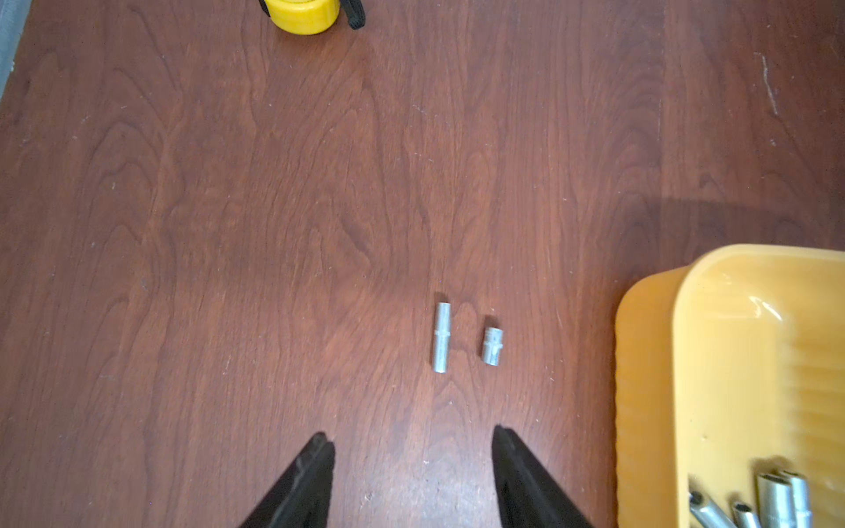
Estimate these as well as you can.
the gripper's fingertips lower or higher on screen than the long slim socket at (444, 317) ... Lower.
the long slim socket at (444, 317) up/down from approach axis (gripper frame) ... Down by 1.6 in.
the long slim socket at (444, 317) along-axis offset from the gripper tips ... 4.5 in.
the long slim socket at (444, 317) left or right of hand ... Right.
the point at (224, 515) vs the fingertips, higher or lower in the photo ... Lower.
